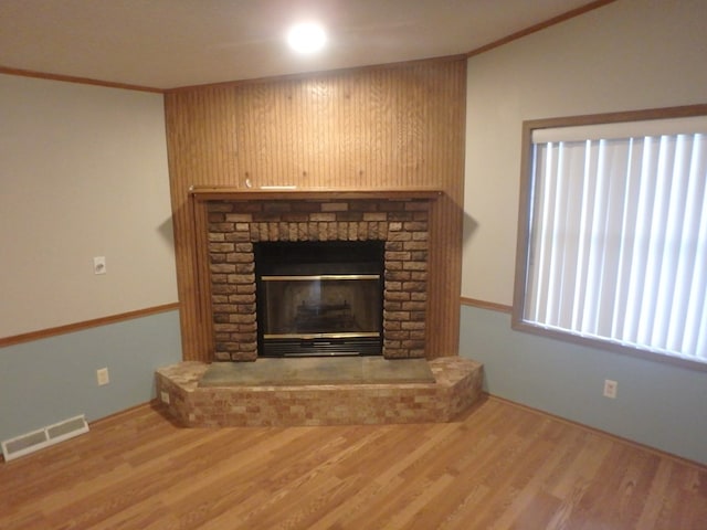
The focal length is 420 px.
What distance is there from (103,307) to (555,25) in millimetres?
3422

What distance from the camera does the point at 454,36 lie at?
8.50ft

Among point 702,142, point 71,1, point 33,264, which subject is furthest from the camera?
point 33,264

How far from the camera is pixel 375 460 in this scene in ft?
8.09

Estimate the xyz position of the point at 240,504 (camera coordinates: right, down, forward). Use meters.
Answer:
(-0.57, 1.21, 2.14)

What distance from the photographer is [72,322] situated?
9.03 ft

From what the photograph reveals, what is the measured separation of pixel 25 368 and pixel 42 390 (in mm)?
182

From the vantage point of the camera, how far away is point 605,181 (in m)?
2.48

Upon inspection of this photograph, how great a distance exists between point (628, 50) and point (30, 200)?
353cm

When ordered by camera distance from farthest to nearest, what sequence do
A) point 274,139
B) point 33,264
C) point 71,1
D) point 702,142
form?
1. point 274,139
2. point 33,264
3. point 702,142
4. point 71,1

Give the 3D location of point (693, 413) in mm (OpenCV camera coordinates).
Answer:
(1870, 818, 2326)

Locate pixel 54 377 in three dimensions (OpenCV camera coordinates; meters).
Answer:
(-1.91, 0.72, 2.70)

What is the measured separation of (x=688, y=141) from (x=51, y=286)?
3739 millimetres

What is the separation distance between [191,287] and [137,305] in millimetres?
389

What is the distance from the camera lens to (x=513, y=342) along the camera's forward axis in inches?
119

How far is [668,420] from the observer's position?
7.90 ft

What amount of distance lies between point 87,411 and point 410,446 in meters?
2.17

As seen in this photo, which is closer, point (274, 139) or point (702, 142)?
point (702, 142)

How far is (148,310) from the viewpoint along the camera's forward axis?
3.11 m

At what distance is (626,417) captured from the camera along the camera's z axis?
2561 millimetres

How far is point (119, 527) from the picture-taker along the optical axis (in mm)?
2002

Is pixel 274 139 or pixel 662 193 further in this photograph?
pixel 274 139

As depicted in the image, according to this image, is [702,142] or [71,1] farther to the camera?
[702,142]
